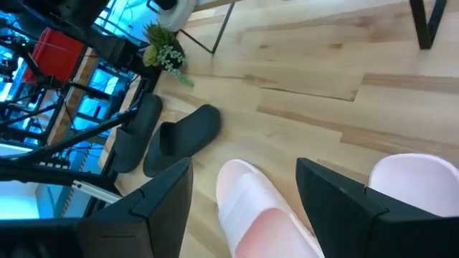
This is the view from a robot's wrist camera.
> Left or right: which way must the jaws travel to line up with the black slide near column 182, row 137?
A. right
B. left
B
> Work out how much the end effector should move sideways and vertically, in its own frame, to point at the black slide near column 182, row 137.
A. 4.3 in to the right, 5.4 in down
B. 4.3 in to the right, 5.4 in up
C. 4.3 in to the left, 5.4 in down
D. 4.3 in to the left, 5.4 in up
C
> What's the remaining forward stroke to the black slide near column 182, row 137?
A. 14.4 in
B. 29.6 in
A
